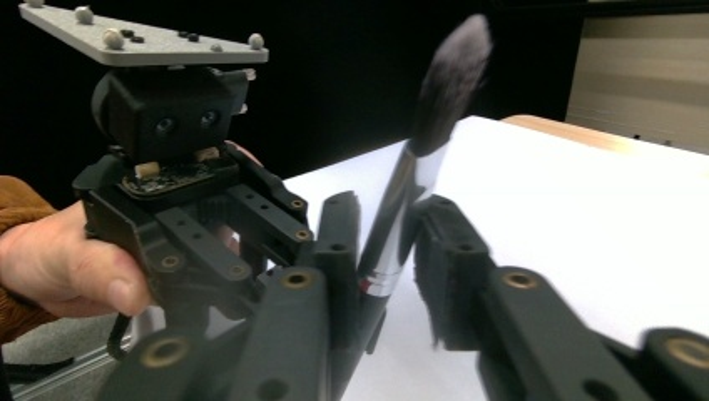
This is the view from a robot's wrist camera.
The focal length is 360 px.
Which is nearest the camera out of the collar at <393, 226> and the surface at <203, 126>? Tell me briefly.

Should be the collar at <393, 226>.

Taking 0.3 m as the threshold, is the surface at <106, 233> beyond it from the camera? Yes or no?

No

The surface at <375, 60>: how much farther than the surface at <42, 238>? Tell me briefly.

It's 0.956 m deeper.

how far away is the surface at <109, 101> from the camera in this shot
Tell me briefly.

Somewhere near 0.133 m.

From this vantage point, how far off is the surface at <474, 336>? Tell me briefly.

Approximately 0.079 m.

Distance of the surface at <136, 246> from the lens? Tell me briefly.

Close to 0.129 m.

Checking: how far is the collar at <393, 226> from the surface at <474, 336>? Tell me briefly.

They're about 0.030 m apart.

